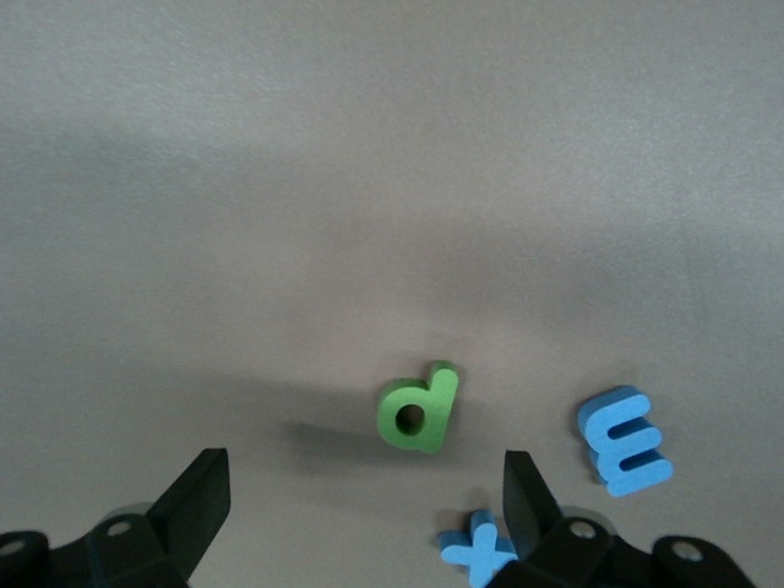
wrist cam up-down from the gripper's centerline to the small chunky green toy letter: up: 0.9in
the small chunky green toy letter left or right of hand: right
